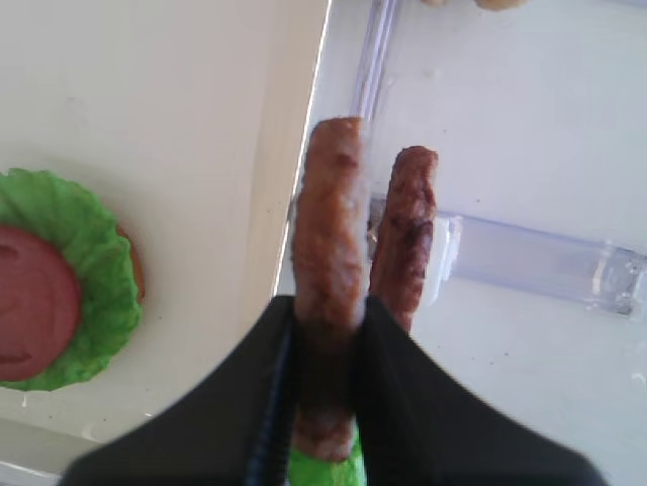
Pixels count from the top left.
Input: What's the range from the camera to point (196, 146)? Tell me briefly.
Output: Maybe 0.263 m.
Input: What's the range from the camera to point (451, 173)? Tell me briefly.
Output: Maybe 0.256 m.
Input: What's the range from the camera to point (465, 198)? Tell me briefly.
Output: Maybe 0.258 m.
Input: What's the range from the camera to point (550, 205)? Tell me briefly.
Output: Maybe 0.255 m.
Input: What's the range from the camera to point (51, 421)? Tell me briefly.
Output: Maybe 0.300 m.
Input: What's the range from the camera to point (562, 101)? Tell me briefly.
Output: Maybe 0.245 m.
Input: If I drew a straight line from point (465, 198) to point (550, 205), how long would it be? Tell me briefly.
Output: About 0.043 m, straight-line.
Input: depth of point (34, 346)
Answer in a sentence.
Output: The depth is 0.260 m.
